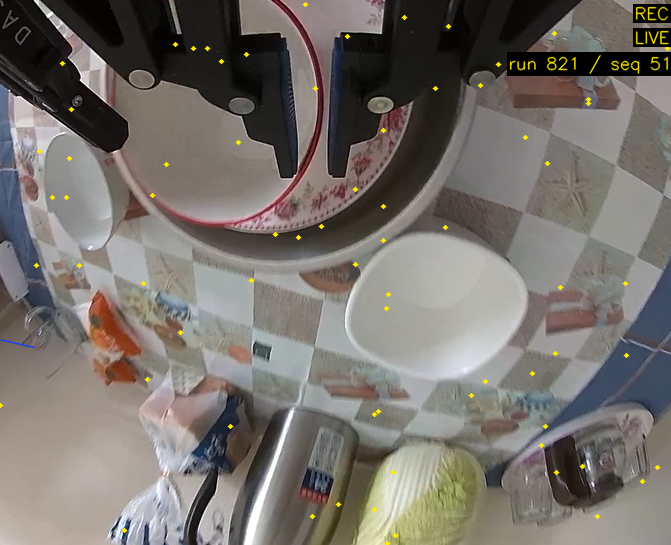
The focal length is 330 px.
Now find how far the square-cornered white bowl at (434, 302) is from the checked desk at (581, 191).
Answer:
0.151 m
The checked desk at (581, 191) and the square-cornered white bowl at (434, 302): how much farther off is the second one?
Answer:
0.078 m
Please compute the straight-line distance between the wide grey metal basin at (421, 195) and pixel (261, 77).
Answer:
0.106 m
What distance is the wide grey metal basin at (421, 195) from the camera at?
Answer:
0.155 m
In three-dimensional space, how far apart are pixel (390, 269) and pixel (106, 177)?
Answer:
0.238 m
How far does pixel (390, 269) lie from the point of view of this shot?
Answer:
0.255 m
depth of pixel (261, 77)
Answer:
0.069 m
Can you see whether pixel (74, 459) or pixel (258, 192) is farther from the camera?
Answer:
pixel (74, 459)
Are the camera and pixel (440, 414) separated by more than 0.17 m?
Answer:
yes
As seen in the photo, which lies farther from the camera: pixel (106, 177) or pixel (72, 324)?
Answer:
pixel (72, 324)
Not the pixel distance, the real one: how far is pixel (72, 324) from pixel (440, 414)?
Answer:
0.591 m
